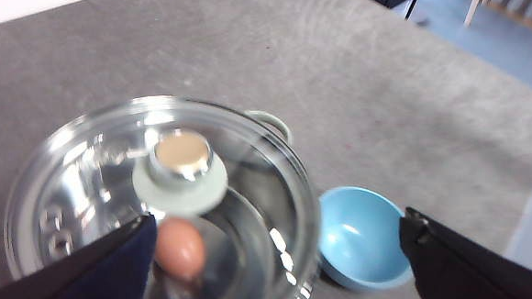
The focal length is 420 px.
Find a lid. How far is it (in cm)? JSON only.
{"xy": [167, 157], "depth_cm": 30.1}
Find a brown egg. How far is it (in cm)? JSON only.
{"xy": [179, 255], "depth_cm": 36.9}
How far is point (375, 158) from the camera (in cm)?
61.7
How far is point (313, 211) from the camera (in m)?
0.366
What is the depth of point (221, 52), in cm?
72.4
